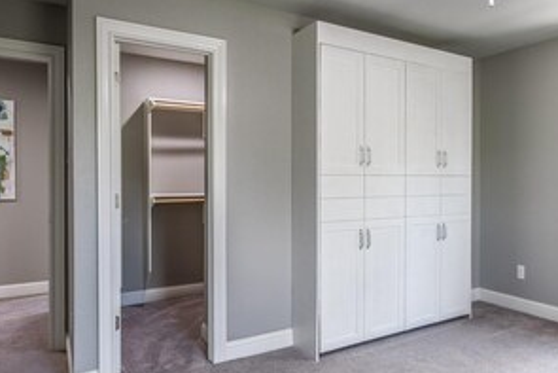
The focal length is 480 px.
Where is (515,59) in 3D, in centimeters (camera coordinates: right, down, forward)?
(222, -118, 413)

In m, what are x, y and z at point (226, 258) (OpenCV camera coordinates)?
(-0.32, 0.48, 3.30)

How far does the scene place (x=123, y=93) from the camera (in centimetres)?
485

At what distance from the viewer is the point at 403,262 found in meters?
3.60

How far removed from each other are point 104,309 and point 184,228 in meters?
2.20

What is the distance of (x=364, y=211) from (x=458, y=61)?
1.55 m

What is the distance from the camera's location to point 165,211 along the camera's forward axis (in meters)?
5.11

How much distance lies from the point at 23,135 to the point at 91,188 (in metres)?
2.63

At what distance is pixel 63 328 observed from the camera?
11.9ft

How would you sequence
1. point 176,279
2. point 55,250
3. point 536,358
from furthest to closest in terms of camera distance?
point 176,279
point 55,250
point 536,358

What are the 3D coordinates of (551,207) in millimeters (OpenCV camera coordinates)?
(2371, 180, 3789)

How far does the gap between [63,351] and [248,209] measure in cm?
163

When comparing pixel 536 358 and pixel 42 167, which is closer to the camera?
pixel 536 358

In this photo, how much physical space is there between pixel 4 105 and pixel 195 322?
283 centimetres

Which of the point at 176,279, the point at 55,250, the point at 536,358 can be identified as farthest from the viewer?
the point at 176,279

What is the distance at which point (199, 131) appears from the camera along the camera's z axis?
518cm

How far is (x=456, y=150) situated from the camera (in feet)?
12.6

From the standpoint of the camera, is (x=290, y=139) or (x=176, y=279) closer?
(x=290, y=139)

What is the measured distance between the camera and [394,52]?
3.48 metres

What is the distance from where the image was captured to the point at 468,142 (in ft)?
12.7

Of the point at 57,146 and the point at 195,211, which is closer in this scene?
the point at 57,146

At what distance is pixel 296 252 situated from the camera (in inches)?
138

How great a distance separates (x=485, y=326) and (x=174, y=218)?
3178 mm
